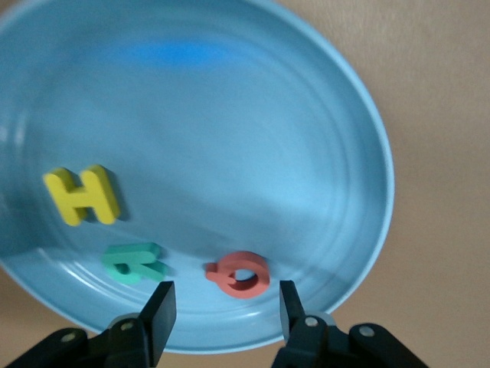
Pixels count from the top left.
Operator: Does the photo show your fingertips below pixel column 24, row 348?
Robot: No
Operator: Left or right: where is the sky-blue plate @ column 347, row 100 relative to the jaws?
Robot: Right
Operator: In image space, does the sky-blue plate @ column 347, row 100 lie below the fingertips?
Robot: No
